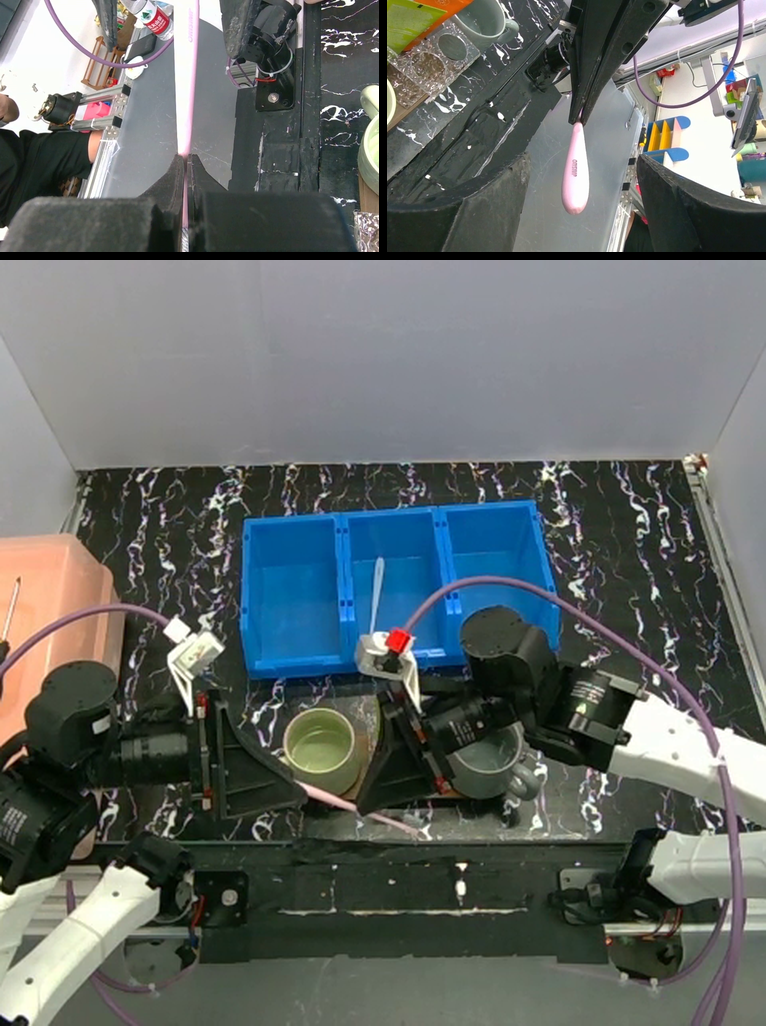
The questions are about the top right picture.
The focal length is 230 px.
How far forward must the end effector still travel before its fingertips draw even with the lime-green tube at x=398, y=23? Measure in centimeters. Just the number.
14.0
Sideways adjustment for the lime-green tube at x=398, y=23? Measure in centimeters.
18.2 left
